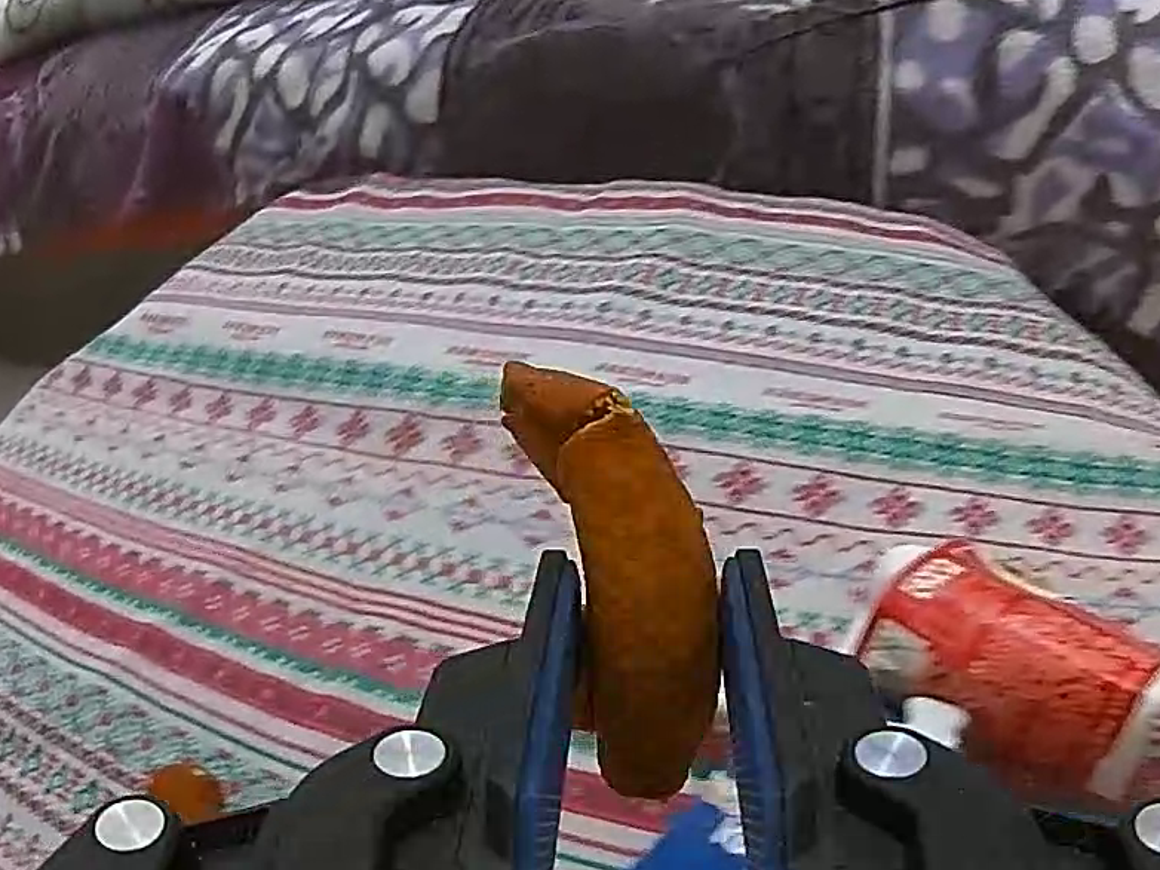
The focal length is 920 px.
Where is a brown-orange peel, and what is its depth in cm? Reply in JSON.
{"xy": [635, 557], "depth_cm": 10.8}
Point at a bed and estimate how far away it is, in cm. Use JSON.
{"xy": [583, 12], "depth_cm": 52.8}
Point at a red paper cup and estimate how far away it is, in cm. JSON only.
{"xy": [1010, 662], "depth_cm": 21.6}
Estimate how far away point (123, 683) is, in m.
0.292
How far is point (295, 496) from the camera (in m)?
0.364
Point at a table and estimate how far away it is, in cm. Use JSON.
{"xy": [359, 459], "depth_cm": 37.5}
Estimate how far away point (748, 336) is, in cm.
40.0
